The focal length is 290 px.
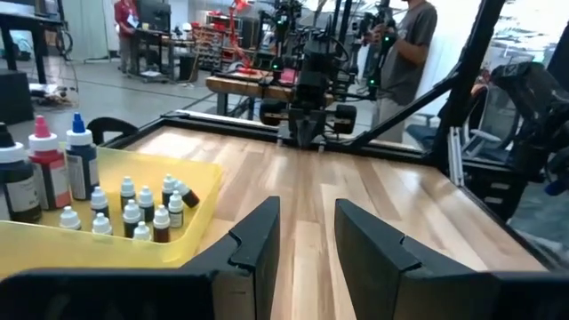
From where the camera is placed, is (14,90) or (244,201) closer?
(244,201)

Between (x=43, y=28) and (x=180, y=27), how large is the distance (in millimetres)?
1524

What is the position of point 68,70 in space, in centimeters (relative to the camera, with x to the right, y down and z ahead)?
(-281.5, -118.2, 366.4)

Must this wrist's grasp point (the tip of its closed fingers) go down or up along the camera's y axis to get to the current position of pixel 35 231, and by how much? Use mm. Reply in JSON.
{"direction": "down", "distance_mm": 39}

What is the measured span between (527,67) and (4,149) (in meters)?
1.19

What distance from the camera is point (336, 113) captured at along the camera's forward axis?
554 mm

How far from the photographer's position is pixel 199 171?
0.41 meters

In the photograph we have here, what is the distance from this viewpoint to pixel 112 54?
14.148 ft

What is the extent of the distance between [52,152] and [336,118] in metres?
0.44

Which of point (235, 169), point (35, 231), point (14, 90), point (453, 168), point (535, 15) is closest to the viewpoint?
point (35, 231)

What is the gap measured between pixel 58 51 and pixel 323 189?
4233 millimetres

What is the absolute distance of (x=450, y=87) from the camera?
678 mm

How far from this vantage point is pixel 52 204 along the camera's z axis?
0.34m

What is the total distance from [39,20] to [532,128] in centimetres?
437.0

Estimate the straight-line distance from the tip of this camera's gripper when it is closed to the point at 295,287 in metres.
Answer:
0.21

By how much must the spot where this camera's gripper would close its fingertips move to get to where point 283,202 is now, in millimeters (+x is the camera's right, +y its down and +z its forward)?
(-15, 41, 328)

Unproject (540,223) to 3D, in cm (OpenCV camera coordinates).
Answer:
(186.0, 44.7, 208.2)

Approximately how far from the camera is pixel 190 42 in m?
3.94

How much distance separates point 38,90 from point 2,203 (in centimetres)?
360.8

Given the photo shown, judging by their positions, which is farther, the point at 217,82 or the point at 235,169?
the point at 217,82

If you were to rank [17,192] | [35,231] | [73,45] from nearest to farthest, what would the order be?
[35,231], [17,192], [73,45]

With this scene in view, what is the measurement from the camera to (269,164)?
560 mm

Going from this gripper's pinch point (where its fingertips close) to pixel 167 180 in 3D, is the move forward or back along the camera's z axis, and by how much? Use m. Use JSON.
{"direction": "forward", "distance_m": 0.262}

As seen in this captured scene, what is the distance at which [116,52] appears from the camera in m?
4.30

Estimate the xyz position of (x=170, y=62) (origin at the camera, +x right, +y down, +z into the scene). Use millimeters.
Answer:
(-1678, -1439, 4126)

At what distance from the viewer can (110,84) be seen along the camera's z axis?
3.70 metres

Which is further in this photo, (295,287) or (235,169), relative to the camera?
(235,169)
